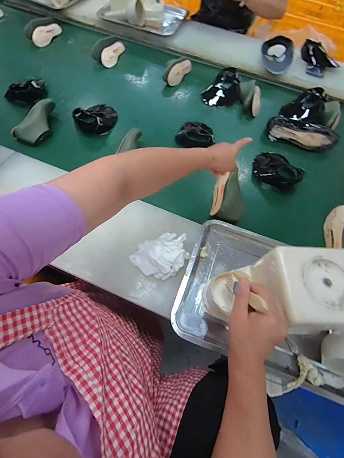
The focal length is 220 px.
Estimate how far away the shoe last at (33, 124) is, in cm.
75.9
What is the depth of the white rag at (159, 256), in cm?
51.5
